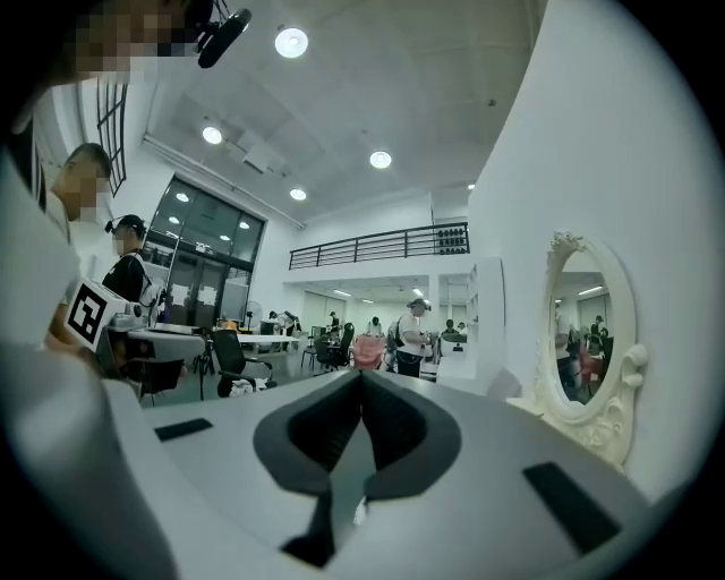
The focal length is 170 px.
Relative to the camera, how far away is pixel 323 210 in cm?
604.6

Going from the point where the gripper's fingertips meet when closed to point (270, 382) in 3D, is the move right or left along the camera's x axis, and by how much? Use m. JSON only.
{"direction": "left", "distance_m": 1.003}

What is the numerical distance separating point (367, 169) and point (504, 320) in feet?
16.055

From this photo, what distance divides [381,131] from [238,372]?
5295 millimetres

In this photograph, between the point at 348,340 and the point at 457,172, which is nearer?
the point at 348,340

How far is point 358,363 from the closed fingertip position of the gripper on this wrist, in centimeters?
357.5

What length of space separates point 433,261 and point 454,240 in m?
0.765

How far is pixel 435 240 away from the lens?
3.926 metres

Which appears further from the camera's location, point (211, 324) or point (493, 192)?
point (211, 324)

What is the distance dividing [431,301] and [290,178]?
546.4 cm

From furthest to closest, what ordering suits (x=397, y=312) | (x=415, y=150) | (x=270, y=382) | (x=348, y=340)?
(x=397, y=312)
(x=415, y=150)
(x=348, y=340)
(x=270, y=382)

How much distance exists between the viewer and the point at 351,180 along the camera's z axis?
4711 mm

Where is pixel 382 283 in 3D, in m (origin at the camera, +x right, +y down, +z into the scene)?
(0.610, -0.122, 4.919)

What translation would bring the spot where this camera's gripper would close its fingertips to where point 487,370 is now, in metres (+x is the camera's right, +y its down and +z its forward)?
(1.136, 0.691, 1.127)

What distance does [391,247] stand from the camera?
4.493 meters

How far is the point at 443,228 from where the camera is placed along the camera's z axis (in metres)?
3.927

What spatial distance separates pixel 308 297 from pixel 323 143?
16.869ft

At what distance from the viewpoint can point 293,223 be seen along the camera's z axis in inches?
249.61

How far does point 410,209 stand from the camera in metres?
4.573

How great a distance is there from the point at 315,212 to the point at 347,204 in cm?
143.1

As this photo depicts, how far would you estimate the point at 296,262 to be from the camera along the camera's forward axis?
6.225 metres

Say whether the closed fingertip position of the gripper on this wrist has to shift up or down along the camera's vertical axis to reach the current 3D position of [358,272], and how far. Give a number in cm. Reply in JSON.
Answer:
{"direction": "up", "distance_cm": 48.5}

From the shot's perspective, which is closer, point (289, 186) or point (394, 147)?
point (394, 147)

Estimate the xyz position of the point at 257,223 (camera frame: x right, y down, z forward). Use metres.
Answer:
(-3.724, -2.313, 5.386)

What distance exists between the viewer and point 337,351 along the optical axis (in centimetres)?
299.9

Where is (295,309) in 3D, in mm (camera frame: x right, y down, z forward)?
(-2565, 849, 6341)

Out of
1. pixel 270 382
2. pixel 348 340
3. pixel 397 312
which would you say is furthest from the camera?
pixel 397 312
